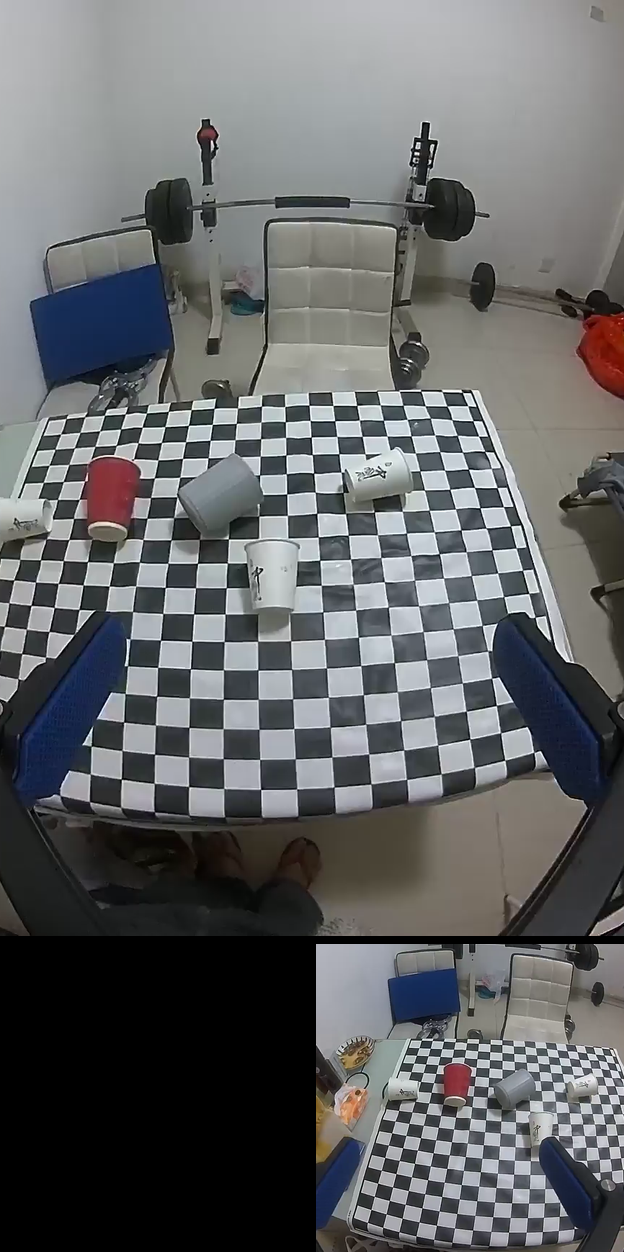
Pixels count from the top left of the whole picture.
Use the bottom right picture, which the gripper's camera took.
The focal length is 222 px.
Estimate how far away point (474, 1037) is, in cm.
181.0
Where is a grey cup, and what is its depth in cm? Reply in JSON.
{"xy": [514, 1088], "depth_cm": 60.3}
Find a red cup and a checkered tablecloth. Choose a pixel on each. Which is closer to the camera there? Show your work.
Red cup: at (455, 1083), depth ≈ 64.3 cm
Checkered tablecloth: at (483, 1181), depth ≈ 51.6 cm
Comparison: 51.6 < 64.3
Closer to the camera: checkered tablecloth
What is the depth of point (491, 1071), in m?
0.74
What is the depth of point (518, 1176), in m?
0.51
